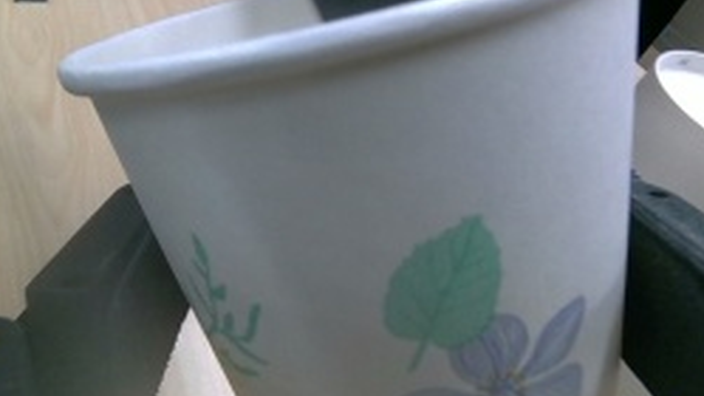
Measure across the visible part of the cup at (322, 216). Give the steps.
Real span: about 5.2 cm
Endpoints: (148, 216), (626, 216)
Span in the image = 626 - 148 = 478 px
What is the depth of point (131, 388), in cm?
7.3
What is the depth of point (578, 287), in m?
0.07
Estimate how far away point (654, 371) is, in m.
0.08
